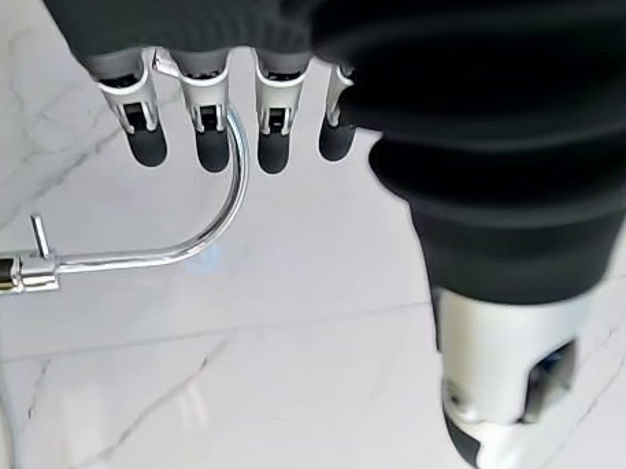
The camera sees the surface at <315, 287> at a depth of 64.6 centimeters.
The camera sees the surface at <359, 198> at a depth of 66.4 centimeters.
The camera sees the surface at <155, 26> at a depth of 7.4 centimeters.
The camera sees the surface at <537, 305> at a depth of 12.7 centimeters.
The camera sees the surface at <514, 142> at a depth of 7.3 centimeters.
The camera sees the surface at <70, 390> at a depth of 51.0 centimeters.
